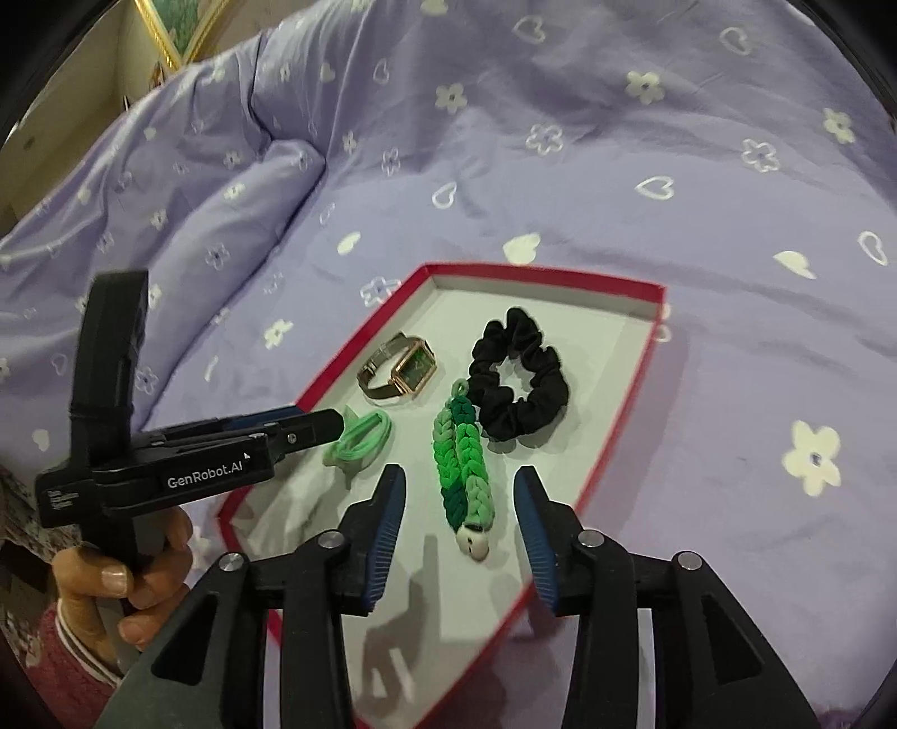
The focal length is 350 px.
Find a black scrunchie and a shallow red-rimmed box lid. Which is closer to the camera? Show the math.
Black scrunchie: at (505, 419), depth ~ 18.2 cm
Shallow red-rimmed box lid: at (443, 608), depth ~ 14.2 cm
Depths: 14.2 < 18.2
Answer: shallow red-rimmed box lid
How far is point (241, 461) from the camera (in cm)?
11.6
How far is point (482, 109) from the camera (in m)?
0.33
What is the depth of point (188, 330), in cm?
46.0
